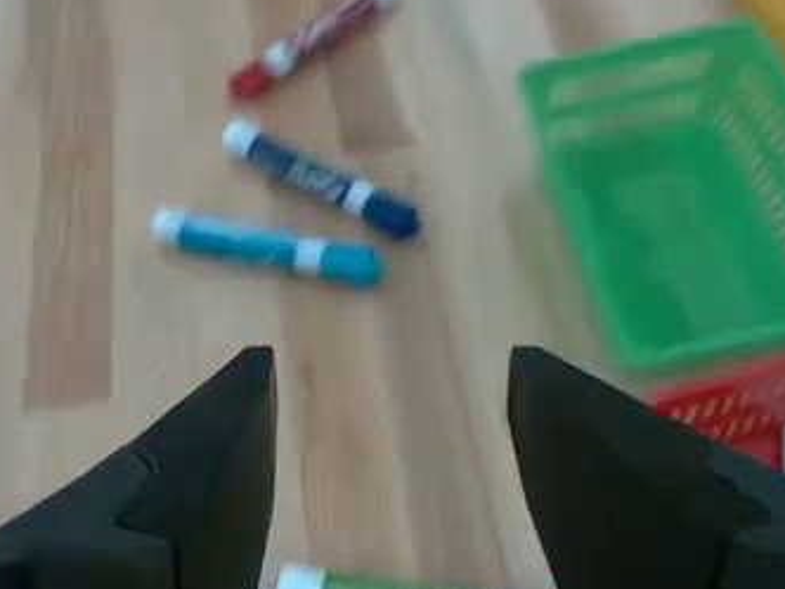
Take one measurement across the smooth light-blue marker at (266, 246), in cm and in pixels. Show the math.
Real size ≈ 12.0 cm
Opposite edges: (151, 224), (381, 269)
Size in pixels = √((381 - 151)² + (269 - 224)²) = 234 px
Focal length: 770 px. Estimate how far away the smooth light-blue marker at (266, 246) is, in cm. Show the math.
Depth = focal length × real size / size in pixels = 770 × 12.0 / 234 = 39.5 cm
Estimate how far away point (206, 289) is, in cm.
38.3
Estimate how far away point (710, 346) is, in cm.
27.4
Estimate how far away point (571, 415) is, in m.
0.084
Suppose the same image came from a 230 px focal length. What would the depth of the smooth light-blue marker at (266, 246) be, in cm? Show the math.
Depth = focal length × real size / size in pixels = 230 × 12.0 / 234 = 11.8 cm
